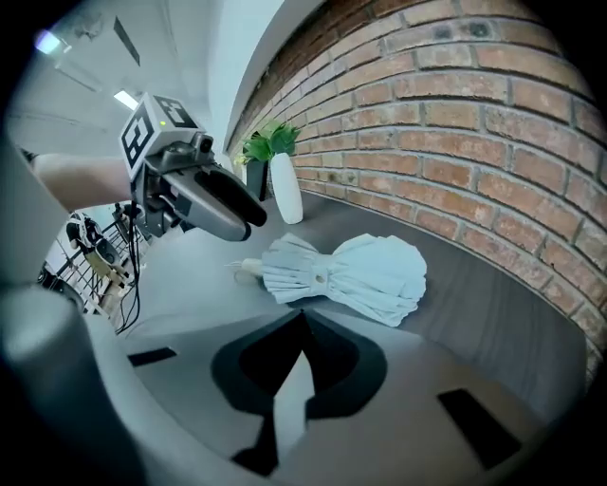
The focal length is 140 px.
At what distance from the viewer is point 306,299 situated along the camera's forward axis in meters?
0.224

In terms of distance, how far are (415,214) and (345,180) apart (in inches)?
10.04

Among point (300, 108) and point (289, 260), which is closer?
point (289, 260)

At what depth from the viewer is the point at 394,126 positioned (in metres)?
0.250

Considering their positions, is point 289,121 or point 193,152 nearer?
point 193,152

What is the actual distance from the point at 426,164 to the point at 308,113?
1.524 ft

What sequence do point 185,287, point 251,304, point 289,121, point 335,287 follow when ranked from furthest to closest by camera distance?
point 289,121 → point 185,287 → point 251,304 → point 335,287

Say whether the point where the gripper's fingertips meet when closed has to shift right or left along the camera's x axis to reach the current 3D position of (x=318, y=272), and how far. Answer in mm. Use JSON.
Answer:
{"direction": "right", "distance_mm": 27}

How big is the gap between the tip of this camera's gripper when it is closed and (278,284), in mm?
97

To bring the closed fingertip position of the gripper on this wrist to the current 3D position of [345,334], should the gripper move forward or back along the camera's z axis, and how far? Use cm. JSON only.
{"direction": "back", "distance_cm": 3.9}

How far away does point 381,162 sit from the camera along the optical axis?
1.073 ft

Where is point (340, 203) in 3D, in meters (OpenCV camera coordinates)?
(0.135, -0.132, 0.510)

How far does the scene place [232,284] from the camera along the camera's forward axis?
0.915 feet

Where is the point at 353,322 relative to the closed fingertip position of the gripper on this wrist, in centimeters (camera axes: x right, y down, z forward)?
(7.6, 6.3, 7.2)

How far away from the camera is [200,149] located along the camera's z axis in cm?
13.0

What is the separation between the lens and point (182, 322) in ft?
0.689

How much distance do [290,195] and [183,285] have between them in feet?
1.250

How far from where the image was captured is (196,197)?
0.340 ft

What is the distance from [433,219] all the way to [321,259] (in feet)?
0.976

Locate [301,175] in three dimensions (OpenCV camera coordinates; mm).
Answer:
(-16, -333, 704)

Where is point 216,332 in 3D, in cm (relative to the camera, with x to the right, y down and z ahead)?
(-14.6, 15.6, 19.2)

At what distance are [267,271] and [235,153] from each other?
2664 millimetres

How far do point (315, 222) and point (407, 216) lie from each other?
0.848ft

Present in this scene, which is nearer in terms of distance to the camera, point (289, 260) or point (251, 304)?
point (289, 260)

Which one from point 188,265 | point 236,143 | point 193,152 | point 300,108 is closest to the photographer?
point 193,152

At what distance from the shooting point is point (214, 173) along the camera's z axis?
0.157 meters

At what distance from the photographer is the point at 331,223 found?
0.406 meters
